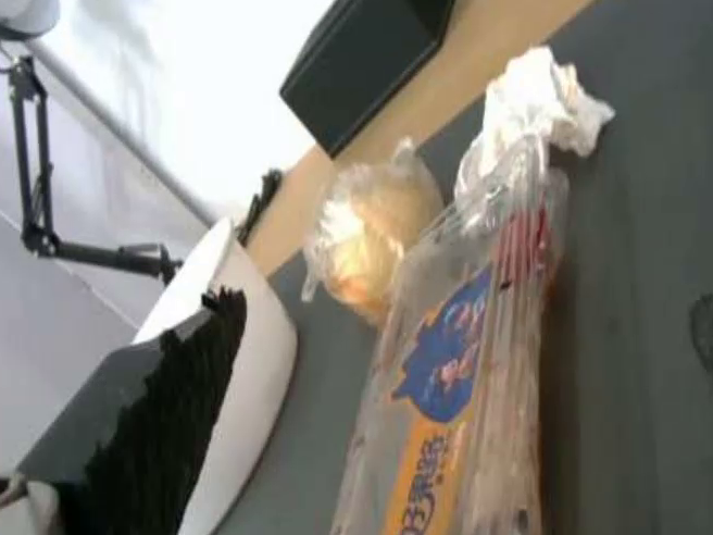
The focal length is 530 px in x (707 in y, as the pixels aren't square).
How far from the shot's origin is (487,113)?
0.332 m

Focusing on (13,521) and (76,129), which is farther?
(76,129)

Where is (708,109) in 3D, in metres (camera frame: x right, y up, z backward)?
(0.154, 0.052, -0.217)

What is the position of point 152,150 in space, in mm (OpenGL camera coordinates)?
(-377, 162, -1061)

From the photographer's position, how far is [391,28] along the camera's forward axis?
1.962ft

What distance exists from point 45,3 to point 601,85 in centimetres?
72.2

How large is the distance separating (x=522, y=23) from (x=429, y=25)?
0.171m

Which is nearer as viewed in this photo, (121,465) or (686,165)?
(121,465)

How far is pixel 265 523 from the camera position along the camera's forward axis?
0.327 m

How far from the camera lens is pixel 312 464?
317 mm

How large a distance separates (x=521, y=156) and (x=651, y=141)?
61 mm

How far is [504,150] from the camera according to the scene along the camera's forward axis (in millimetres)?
302

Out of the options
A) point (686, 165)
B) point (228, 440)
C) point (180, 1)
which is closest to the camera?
point (686, 165)

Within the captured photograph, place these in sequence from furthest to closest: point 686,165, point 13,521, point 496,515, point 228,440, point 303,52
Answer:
point 303,52
point 228,440
point 686,165
point 496,515
point 13,521

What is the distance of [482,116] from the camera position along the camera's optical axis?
0.395 metres

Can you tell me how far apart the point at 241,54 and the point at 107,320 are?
0.689 metres

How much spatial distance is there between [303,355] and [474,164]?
18.3cm

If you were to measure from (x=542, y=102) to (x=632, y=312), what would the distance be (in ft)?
0.412

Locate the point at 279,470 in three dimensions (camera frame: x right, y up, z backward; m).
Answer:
(-0.049, -0.100, -0.351)

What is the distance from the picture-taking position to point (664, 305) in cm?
18.8

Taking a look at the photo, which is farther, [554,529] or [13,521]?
[554,529]

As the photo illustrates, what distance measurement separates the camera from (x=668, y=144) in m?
0.226

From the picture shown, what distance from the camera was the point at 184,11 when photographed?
0.852 m
